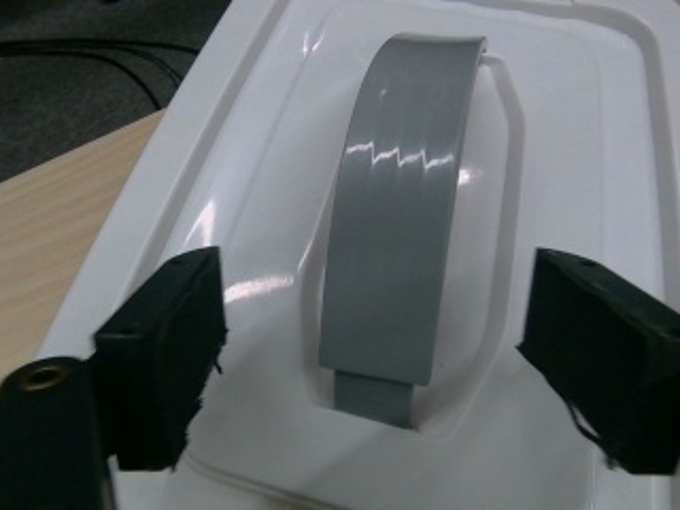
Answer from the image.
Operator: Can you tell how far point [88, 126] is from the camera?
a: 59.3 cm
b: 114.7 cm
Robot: b
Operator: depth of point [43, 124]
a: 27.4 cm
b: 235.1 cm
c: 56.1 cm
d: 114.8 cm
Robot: d
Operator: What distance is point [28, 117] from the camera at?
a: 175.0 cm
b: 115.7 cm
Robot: b
